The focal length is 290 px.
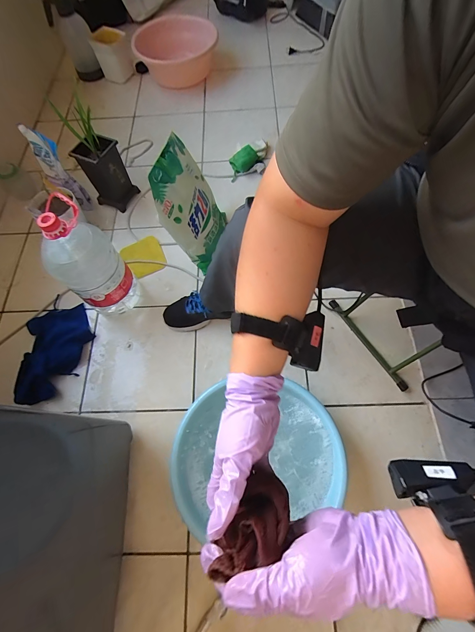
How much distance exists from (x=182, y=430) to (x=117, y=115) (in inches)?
50.44

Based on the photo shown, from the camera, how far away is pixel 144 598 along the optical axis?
1.961 ft

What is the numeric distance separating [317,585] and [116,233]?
1045mm

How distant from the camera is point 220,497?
0.25 metres

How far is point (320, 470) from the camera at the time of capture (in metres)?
0.62

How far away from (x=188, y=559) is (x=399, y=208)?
0.79 m

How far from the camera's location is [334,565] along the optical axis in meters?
0.22

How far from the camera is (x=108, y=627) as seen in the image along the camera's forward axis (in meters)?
0.58

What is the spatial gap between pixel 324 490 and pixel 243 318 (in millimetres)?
498

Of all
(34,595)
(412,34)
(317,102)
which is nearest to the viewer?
(412,34)

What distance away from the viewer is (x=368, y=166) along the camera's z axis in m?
0.23

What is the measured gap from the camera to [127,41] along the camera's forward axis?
1222 millimetres

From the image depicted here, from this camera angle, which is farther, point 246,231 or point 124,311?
point 124,311

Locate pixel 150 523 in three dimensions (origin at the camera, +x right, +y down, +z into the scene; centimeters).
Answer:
(-19.8, 47.4, 65.6)

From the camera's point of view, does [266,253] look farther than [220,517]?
Yes

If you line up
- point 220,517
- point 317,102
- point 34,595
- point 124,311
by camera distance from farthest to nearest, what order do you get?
point 124,311 > point 34,595 > point 220,517 > point 317,102

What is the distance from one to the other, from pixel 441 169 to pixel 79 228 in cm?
64.5

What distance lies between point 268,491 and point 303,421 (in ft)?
1.29

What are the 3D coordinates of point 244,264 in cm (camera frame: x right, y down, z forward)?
(0.8, -5.6, 31.3)

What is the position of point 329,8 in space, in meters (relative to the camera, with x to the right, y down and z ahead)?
(0.418, -1.396, 1.306)

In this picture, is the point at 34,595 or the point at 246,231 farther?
the point at 34,595

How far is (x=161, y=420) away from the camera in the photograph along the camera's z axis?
0.74 metres

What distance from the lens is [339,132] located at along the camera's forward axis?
220 mm
